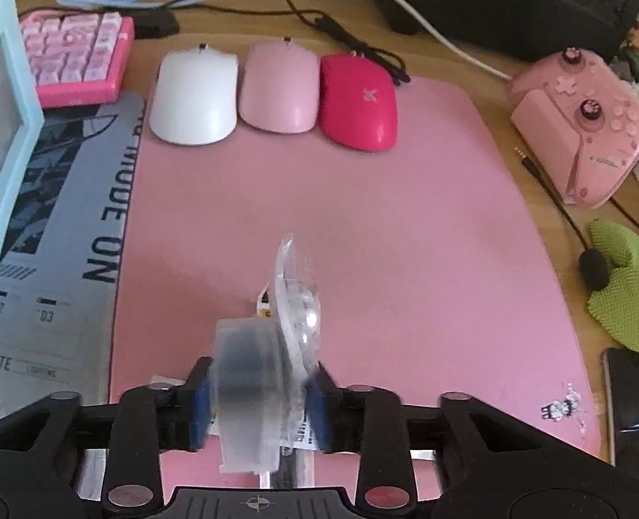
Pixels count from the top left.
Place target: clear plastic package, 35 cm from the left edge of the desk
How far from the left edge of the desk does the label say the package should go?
The label says it should go 35 cm from the left edge of the desk.
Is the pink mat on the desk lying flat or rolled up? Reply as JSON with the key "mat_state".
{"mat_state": "flat"}
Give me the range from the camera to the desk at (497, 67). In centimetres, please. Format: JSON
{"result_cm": 46.3}
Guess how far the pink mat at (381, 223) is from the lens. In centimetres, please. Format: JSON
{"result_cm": 28.4}
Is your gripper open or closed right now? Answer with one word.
Closed
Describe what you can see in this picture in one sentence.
A black gripper holds a clear plastic package over a pink mat on a wooden desk, with white, light pink and hot pink computer mice lined up at the back, part of a pink keyboard on the left and a pink game controller on the right.
